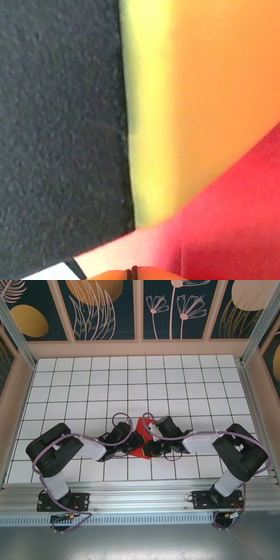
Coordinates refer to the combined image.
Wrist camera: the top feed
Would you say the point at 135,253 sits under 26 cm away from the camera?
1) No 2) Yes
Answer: 2) Yes
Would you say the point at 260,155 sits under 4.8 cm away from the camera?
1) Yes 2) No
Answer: 2) No
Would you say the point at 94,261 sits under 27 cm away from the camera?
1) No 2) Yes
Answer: 2) Yes
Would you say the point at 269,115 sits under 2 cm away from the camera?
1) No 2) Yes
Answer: 1) No
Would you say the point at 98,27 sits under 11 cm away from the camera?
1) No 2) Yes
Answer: 2) Yes
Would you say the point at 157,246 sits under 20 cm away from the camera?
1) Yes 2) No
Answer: 1) Yes
